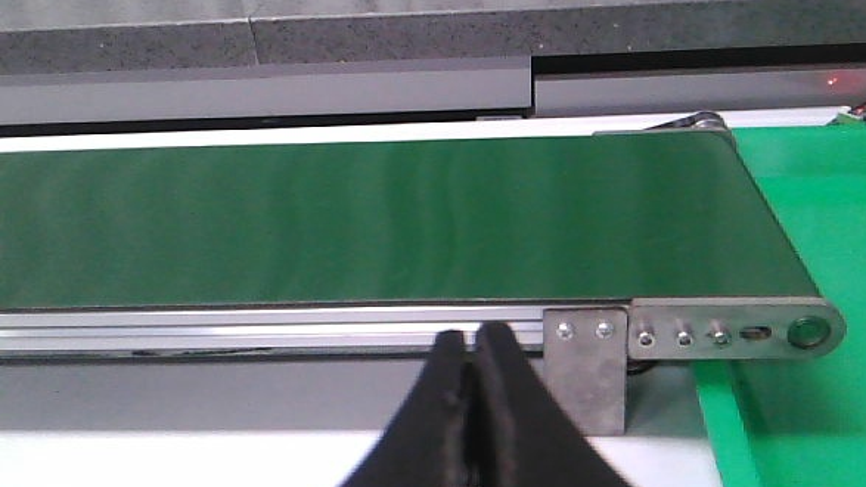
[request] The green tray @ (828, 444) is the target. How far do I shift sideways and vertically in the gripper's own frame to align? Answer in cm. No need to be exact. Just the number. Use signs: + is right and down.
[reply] 15, 14
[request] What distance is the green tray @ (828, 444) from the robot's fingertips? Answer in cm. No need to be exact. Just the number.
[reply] 25
